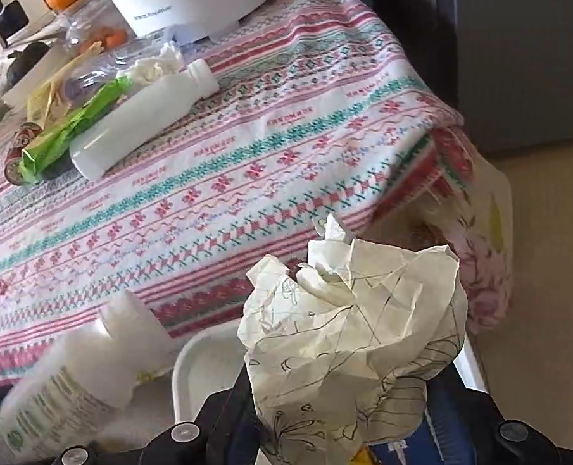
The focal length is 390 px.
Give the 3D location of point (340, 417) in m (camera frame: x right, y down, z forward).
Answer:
(0.013, 0.047, 0.091)

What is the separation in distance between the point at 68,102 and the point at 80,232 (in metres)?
0.254

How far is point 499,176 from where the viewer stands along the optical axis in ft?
1.211

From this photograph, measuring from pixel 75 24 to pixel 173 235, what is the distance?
19.21 inches

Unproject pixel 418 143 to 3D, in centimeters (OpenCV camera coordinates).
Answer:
(8.5, -6.0, 24.2)

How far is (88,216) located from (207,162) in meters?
0.140

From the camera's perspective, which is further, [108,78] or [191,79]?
[108,78]

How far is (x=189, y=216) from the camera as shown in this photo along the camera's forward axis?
0.971 ft

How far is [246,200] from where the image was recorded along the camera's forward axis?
27.9 cm

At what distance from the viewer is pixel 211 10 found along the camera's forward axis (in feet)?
1.343

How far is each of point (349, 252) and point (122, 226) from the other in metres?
0.272

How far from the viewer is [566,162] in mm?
526

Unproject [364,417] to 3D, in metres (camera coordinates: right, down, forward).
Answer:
(0.019, 0.048, 0.092)

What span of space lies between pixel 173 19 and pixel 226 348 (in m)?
0.375

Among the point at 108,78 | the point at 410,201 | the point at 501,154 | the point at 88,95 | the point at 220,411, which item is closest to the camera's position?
the point at 220,411

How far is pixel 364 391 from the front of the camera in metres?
0.090

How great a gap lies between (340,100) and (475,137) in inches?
12.12

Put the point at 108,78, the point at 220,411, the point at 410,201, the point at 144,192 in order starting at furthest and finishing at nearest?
the point at 108,78, the point at 144,192, the point at 410,201, the point at 220,411

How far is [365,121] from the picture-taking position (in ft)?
0.869

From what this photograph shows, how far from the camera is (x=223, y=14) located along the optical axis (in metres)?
0.419

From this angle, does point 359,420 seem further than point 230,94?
No

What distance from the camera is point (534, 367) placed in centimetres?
40.5

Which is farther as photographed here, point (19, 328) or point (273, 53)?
point (273, 53)
